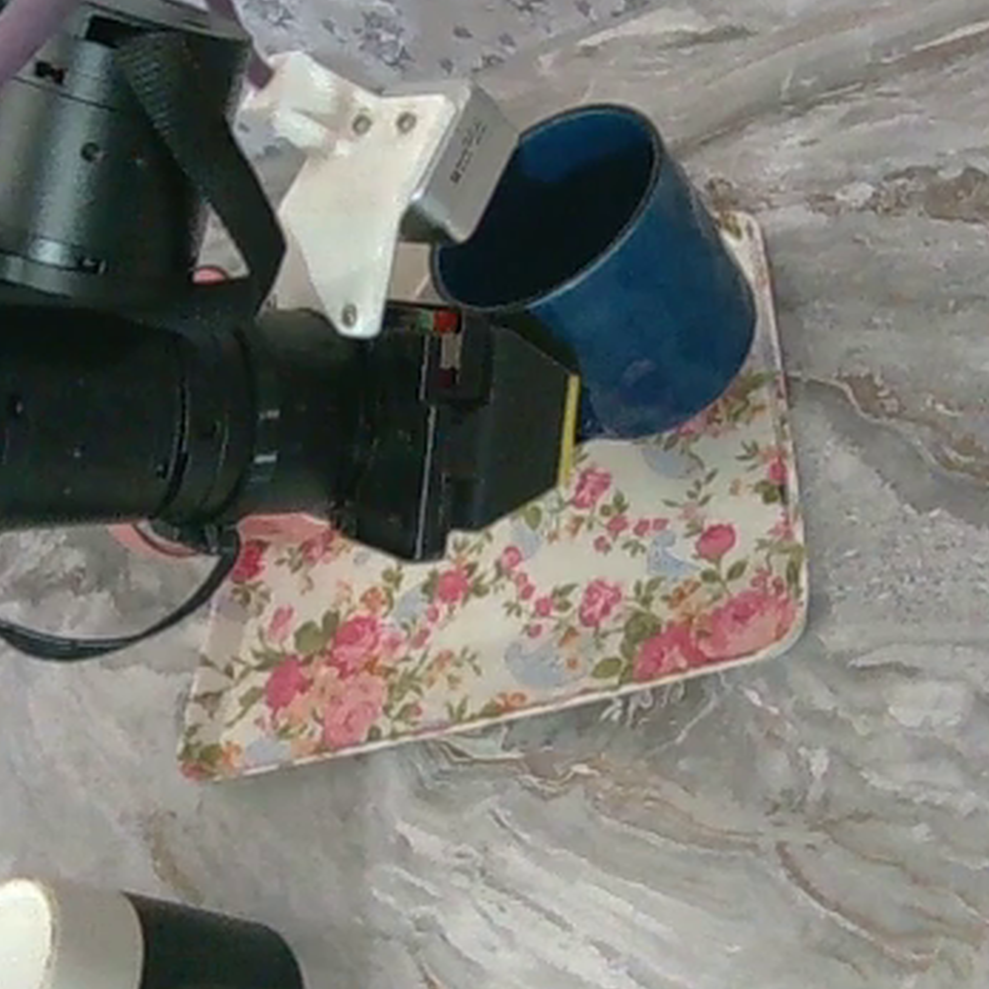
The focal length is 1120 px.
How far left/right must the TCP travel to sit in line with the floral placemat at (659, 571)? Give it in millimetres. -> Estimate: 67 mm right.
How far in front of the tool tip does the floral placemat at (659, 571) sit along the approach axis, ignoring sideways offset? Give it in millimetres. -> About 271 mm, forward only.
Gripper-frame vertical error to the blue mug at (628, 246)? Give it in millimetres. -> Shift 36 mm down.
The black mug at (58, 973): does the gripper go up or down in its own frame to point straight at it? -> Go down.
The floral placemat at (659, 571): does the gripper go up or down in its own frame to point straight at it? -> Shift down.
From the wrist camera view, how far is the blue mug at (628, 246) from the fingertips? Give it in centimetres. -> Close to 27.1 cm.
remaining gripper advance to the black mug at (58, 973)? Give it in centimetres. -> Approximately 15.9 cm.
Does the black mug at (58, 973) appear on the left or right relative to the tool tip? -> Left, judging by the image.
